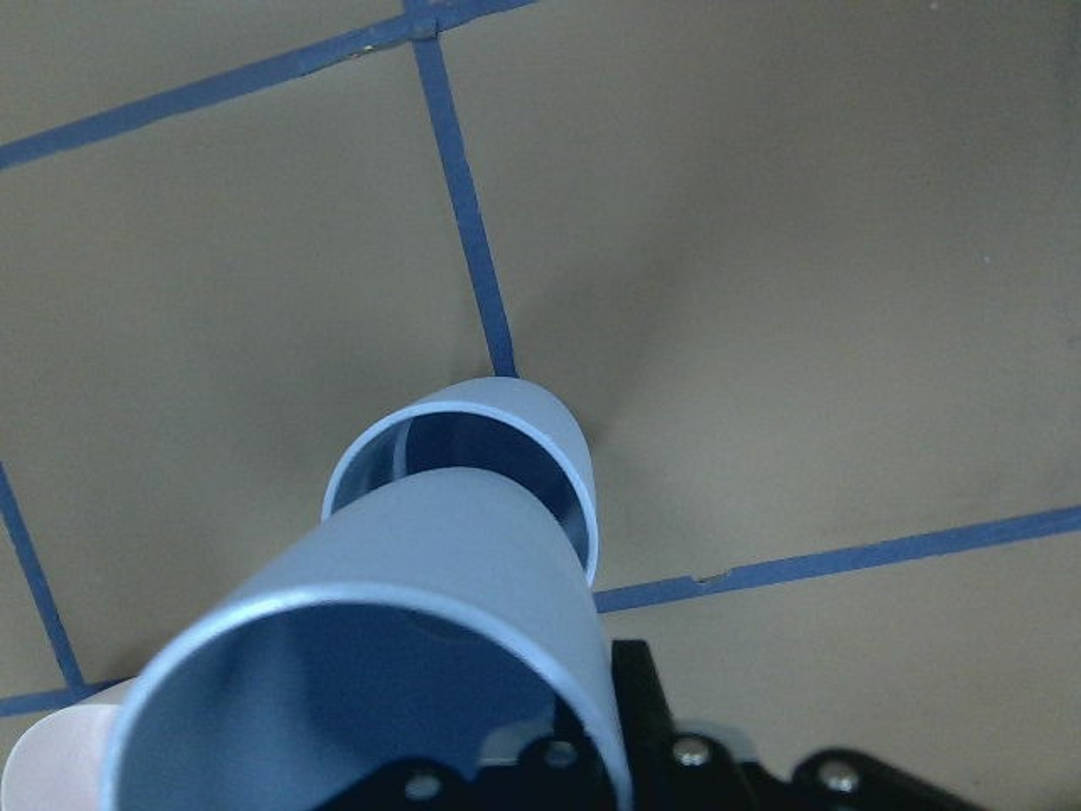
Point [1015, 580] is 0 cm above the work surface.
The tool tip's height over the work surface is 16 cm.
